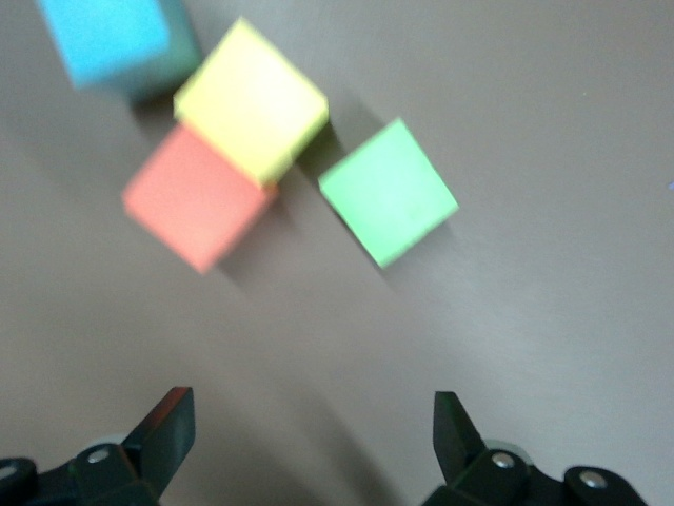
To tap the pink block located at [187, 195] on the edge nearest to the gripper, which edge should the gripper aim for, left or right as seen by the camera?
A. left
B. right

B

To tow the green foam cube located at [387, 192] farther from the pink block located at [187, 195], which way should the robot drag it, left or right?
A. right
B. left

A

